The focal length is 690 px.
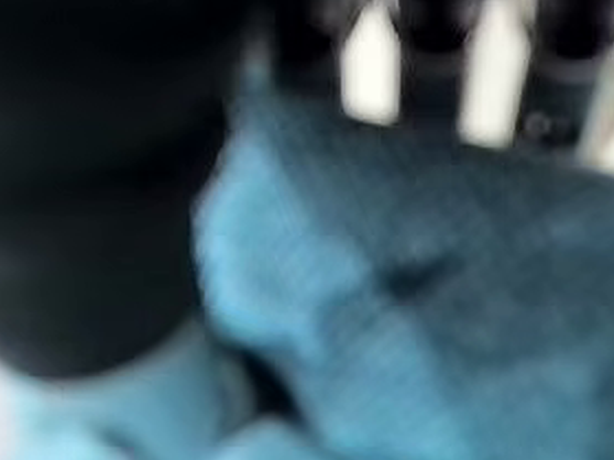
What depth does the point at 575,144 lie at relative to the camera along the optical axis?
12.9 centimetres

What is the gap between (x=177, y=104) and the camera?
7.2 centimetres

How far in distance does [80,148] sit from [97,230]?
0.040ft

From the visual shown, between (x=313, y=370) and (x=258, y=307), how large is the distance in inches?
0.62

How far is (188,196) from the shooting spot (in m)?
0.081

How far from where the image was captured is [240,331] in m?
0.115

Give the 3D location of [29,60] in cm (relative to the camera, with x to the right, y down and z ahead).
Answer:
(-2.3, -1.4, 6.3)

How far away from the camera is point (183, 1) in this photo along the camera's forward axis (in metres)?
0.066

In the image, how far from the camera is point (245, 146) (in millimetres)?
123

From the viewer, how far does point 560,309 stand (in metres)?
0.106

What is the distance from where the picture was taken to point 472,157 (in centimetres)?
11.6

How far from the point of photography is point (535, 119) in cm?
12.7

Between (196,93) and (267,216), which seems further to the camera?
(267,216)

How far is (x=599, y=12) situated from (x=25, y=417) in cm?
11.5

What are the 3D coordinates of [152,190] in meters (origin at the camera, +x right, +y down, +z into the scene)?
(-0.016, -0.004, 0.079)

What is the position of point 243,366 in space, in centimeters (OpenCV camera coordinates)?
(-1.0, 2.1, 10.9)

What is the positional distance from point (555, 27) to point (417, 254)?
41 millimetres

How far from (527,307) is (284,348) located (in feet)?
0.130

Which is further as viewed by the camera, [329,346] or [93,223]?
[329,346]

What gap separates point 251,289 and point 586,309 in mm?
56
